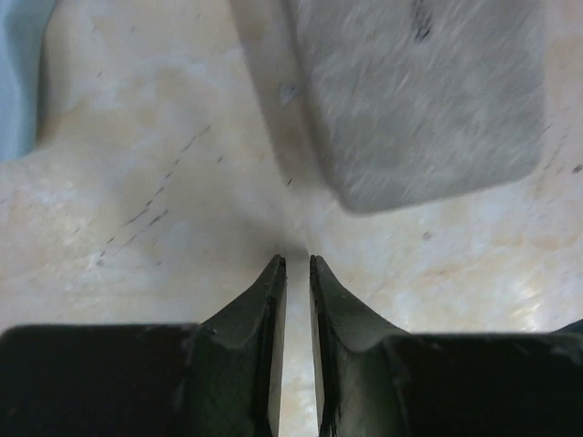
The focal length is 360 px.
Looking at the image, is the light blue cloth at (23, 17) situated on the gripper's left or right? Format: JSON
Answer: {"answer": "left"}
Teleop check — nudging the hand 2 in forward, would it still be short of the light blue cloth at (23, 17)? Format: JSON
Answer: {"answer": false}
